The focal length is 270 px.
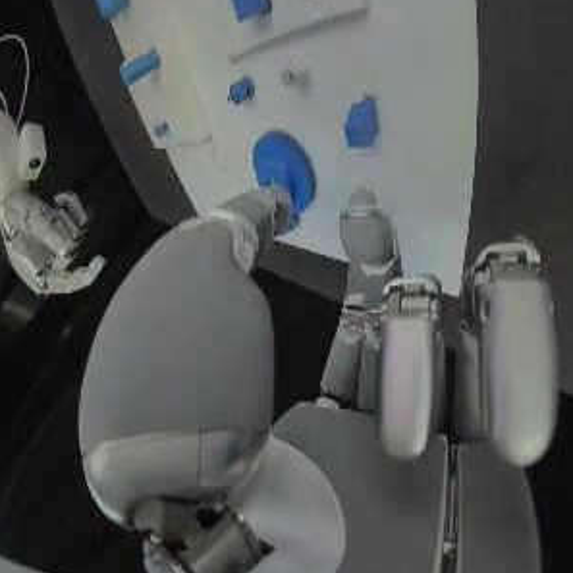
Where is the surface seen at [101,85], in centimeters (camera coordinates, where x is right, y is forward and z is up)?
(-37.2, 37.8, 30.0)

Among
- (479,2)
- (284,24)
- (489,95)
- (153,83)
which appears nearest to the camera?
(479,2)

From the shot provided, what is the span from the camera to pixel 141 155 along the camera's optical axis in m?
0.456

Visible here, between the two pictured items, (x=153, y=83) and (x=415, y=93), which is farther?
(x=153, y=83)

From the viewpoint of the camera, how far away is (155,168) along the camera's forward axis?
44.9cm

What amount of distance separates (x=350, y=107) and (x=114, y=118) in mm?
533

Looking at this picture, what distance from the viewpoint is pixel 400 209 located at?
0.163m

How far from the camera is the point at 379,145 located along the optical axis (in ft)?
0.465

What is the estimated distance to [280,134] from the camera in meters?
0.180

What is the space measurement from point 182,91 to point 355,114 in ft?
0.635

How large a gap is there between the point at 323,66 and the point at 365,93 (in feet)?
0.094

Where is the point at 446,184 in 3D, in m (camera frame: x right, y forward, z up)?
(0.092, 0.127, 0.046)

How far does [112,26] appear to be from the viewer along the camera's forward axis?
0.228 metres

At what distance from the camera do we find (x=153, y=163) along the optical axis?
0.437 metres

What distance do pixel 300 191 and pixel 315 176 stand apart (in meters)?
0.016

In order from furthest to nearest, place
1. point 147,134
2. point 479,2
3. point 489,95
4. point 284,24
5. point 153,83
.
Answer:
point 147,134 > point 153,83 > point 284,24 > point 489,95 > point 479,2

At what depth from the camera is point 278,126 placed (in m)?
0.185

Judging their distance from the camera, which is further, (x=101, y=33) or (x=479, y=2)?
(x=101, y=33)

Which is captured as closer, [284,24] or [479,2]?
[479,2]

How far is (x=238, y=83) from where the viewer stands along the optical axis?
168mm

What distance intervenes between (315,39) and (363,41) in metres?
0.030

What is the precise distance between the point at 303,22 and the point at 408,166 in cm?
9.0

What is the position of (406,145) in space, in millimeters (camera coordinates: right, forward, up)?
(68, 130, 64)
